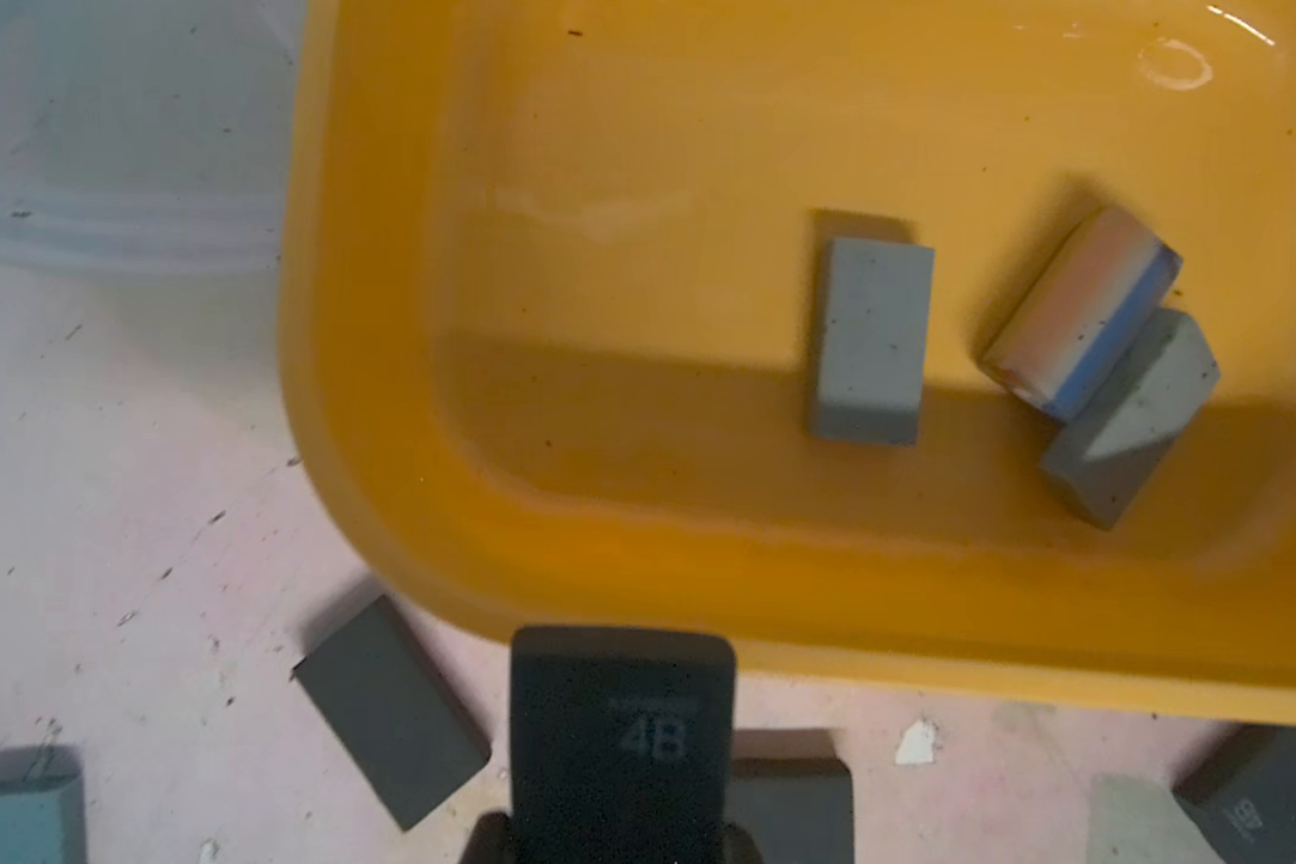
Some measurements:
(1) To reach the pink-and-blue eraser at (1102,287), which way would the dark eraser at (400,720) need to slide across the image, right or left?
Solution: right
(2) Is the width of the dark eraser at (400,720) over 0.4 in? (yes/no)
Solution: yes
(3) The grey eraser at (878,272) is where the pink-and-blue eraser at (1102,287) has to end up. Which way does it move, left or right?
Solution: left
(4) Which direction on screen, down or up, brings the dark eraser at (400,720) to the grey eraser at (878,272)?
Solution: up
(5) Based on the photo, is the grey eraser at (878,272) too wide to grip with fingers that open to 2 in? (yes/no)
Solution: no
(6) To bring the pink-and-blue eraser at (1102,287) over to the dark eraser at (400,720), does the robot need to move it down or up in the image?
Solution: down
